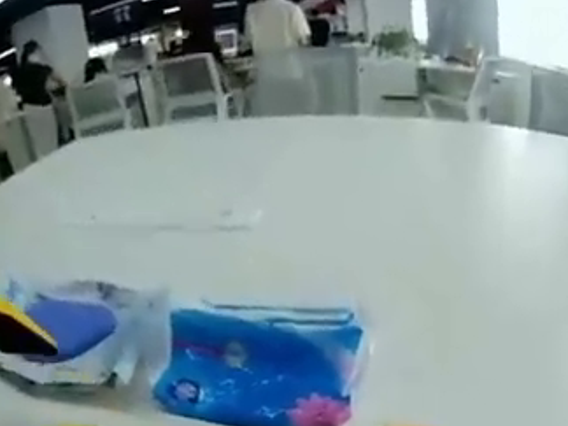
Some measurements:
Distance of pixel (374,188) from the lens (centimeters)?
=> 50.3 cm
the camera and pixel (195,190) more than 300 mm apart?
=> yes
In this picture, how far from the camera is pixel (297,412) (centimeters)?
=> 19.4 cm
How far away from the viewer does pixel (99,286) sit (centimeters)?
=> 32.2 cm
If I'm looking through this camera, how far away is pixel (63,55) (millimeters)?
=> 4219 mm
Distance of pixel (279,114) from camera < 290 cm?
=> yes
